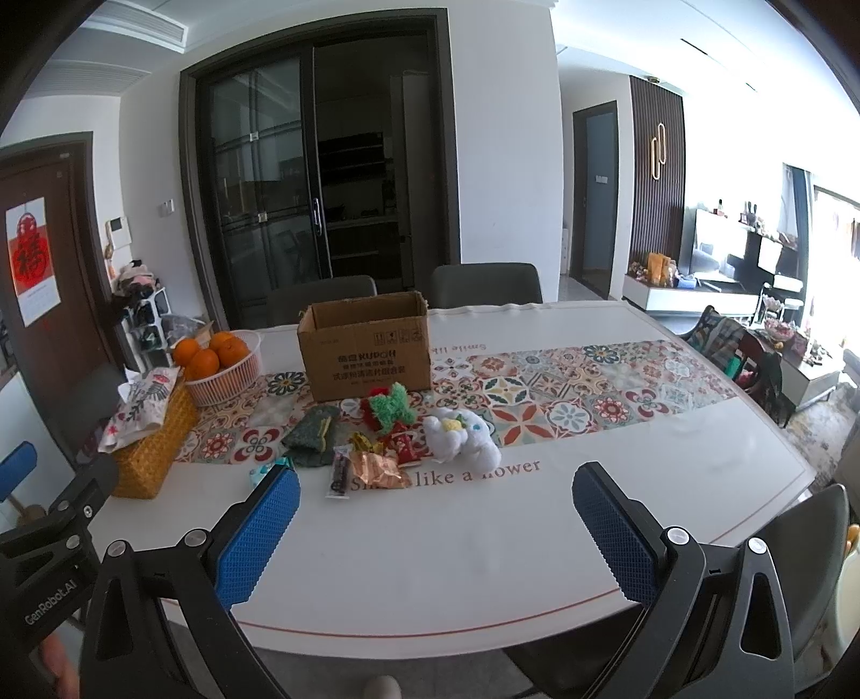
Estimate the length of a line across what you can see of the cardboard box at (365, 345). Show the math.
Real size ≈ 22.8 cm
Edge pixels: (301, 353), (428, 339)
Size in pixels = √((428 − 301)² + (353 − 339)²) = 128 px
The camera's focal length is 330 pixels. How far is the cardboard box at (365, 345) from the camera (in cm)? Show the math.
Depth = focal length × real size ÷ size in pixels = 330 × 22.8 ÷ 128 = 58.8 cm
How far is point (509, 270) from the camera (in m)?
1.036
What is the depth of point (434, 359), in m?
0.732
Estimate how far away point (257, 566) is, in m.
0.075
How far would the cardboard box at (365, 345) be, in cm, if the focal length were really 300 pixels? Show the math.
Depth = focal length × real size ÷ size in pixels = 300 × 22.8 ÷ 128 = 53.4 cm
